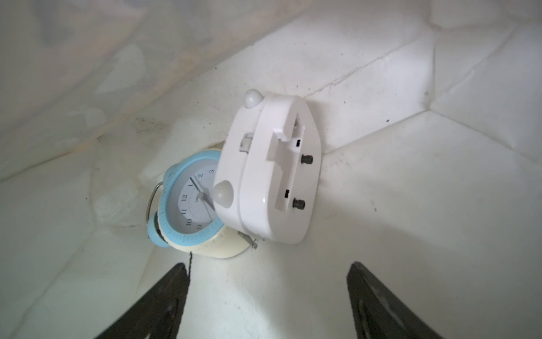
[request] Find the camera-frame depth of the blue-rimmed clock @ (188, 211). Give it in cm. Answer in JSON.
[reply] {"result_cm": 15.0}
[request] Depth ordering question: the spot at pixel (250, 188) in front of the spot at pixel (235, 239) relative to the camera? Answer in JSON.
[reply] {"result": true}
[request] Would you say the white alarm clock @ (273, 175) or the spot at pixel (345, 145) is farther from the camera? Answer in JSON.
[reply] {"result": "spot at pixel (345, 145)"}
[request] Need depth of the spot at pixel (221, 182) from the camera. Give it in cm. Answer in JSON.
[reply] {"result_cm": 12.1}
